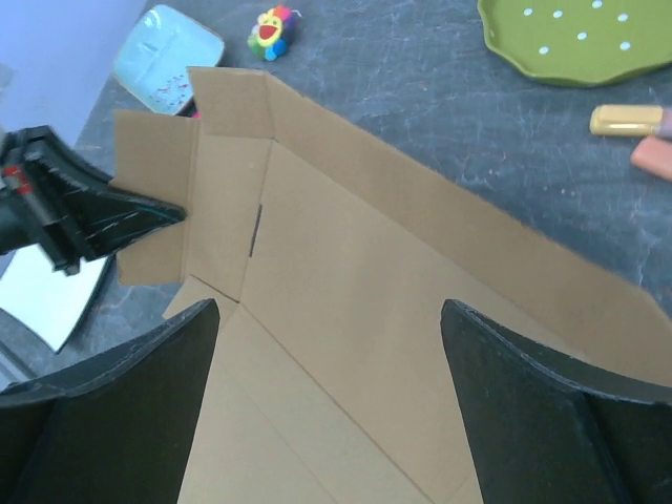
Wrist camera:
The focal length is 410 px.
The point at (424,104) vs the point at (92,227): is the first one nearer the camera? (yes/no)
no
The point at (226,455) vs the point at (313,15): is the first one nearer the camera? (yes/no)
yes
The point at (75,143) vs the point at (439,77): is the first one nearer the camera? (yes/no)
no
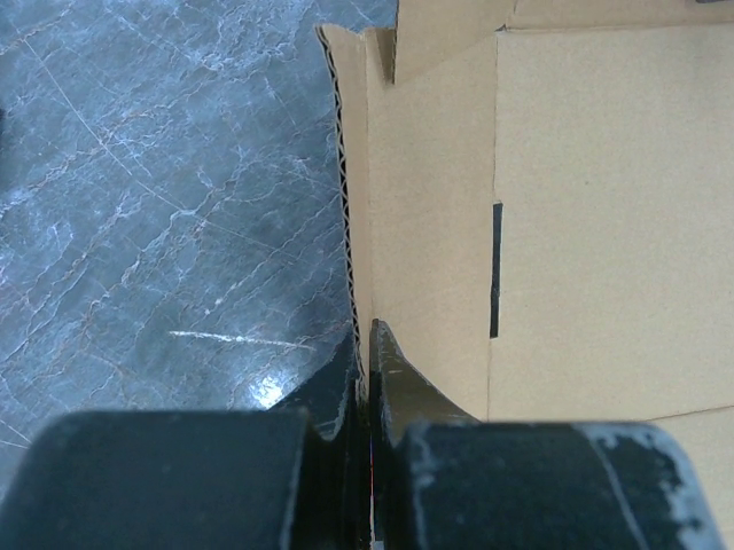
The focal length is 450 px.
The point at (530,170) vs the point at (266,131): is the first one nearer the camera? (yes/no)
yes
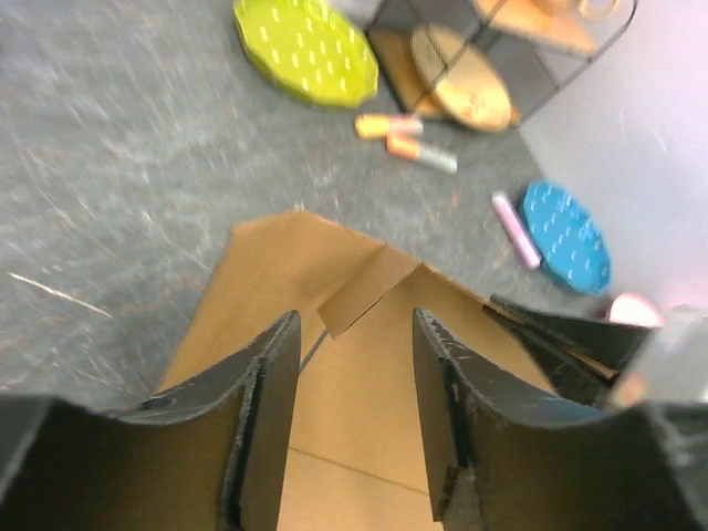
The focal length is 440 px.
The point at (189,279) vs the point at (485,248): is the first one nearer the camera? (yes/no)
yes
